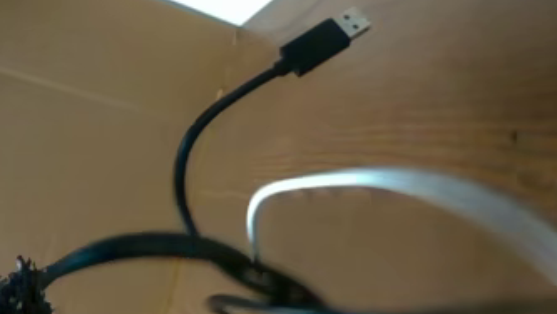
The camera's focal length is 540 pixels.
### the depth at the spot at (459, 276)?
around 37 centimeters

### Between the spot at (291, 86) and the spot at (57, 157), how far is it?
around 45 centimeters

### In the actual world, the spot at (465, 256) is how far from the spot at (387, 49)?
around 24 centimeters

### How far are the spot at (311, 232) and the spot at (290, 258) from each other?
around 5 centimeters

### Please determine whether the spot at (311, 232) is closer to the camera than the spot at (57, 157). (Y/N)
Y

